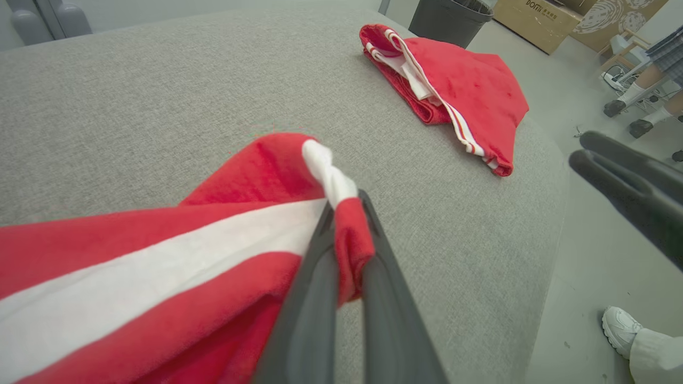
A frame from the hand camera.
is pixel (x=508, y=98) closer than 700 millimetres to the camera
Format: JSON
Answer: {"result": true}
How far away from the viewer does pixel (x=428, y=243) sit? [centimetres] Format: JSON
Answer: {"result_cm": 19.6}
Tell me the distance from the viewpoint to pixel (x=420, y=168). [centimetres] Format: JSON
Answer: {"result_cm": 23.8}
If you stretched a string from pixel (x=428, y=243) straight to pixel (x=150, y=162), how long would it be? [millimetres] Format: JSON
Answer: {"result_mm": 199}
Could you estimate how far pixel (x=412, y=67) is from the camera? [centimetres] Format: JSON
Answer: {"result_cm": 28.1}
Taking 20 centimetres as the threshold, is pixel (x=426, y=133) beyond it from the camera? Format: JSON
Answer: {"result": true}
